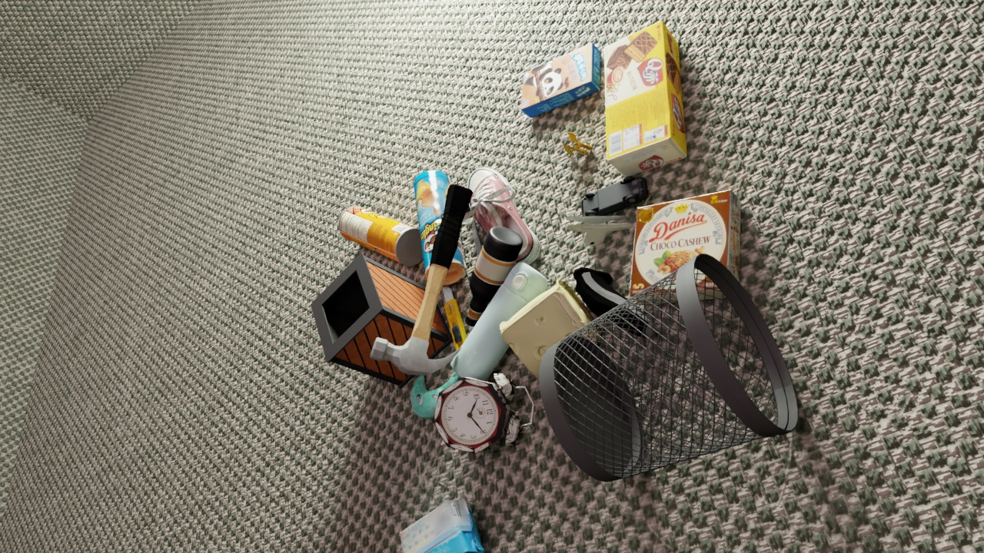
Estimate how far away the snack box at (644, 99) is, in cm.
112.1
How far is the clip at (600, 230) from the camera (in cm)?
110.0
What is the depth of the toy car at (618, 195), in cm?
110.4
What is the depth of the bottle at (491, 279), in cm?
116.7
